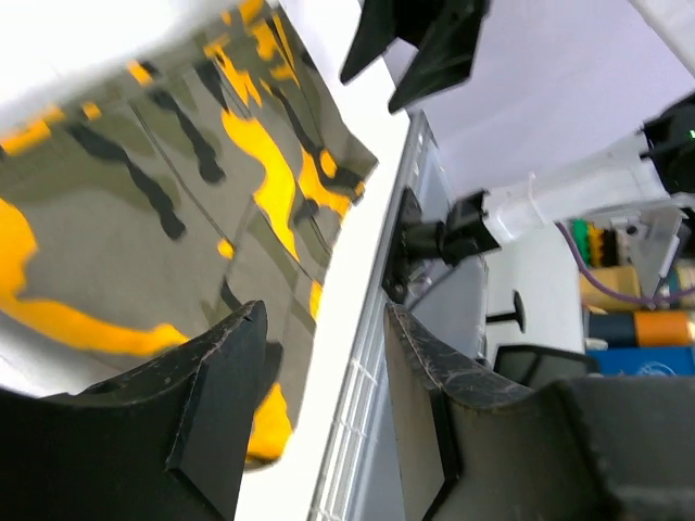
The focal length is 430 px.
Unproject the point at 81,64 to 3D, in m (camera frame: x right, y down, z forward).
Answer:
(-0.160, -0.125, 0.263)

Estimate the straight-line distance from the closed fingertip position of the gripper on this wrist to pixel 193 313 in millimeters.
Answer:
135

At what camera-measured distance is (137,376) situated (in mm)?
82

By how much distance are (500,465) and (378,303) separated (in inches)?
21.53

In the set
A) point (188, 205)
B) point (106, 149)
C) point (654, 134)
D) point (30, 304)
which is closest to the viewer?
point (30, 304)

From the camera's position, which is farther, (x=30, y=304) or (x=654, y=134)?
(x=654, y=134)

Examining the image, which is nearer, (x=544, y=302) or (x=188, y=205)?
(x=188, y=205)

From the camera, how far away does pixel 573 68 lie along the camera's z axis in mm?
680

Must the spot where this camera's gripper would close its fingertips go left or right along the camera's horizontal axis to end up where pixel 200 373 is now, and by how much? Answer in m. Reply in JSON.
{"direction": "left", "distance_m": 0.022}

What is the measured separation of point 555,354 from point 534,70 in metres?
1.655

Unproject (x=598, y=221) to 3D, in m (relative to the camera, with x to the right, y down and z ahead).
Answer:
(0.547, -0.090, 0.890)

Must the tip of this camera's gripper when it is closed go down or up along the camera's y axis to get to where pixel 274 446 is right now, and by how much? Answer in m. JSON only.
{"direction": "down", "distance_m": 0.112}

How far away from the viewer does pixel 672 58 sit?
63.5 cm

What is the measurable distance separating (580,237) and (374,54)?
2.893 metres

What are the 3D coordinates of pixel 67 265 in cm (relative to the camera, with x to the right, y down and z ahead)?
(-13.0, 0.0, 20.3)

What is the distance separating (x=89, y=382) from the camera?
25.2 centimetres

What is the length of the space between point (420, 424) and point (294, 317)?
270mm

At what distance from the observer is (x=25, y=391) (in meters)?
0.223

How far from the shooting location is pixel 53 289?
0.197 meters

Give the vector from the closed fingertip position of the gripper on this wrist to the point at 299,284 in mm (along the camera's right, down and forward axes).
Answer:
(-29, 1, 216)

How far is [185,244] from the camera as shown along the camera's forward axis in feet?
0.870

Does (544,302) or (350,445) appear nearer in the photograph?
(350,445)

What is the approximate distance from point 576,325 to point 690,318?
23.96 inches

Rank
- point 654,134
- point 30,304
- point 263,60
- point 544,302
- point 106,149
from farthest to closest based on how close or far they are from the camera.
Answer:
point 544,302 → point 654,134 → point 263,60 → point 106,149 → point 30,304

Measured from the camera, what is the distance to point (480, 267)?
3.773 feet

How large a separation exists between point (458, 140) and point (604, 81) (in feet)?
0.842

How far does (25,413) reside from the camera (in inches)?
1.63
